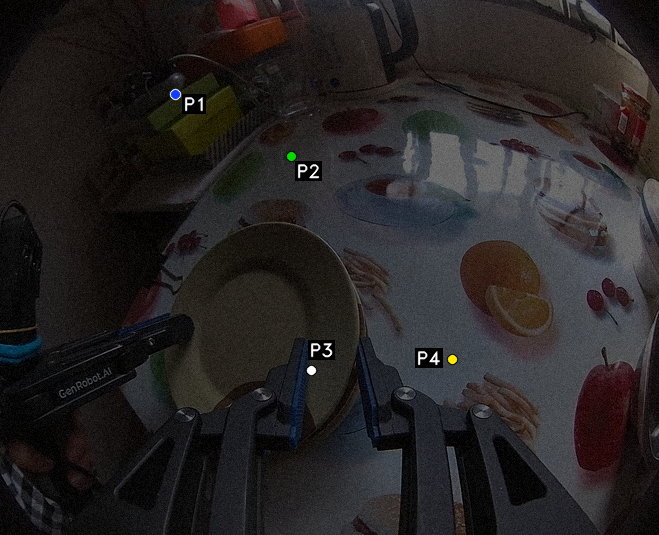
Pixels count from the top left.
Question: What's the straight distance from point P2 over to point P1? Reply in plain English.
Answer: Around 0.317 m, point to point.

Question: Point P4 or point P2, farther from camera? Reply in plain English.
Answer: Probably point P2.

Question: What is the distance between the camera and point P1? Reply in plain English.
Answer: It's 0.322 m away.

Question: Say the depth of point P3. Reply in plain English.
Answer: 0.120 m from the camera.

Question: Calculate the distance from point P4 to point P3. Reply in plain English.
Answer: 0.085 m

